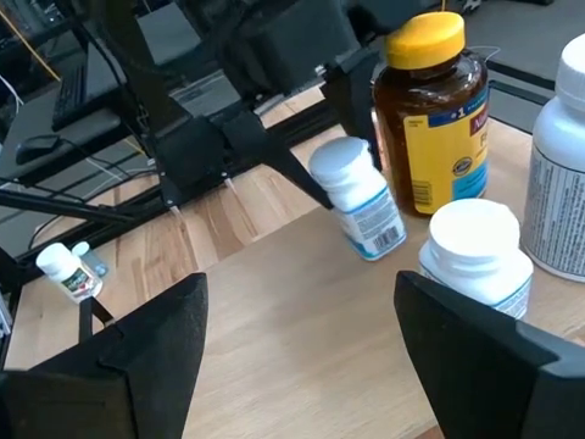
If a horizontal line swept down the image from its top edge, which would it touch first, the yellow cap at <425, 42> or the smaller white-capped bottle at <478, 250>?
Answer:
The yellow cap
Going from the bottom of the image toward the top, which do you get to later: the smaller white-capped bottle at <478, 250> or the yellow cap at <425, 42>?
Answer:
The yellow cap
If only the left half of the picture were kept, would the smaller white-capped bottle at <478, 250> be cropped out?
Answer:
Yes
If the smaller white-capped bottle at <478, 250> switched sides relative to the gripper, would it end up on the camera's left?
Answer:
Yes
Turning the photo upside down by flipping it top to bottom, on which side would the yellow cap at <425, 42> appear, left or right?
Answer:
Right
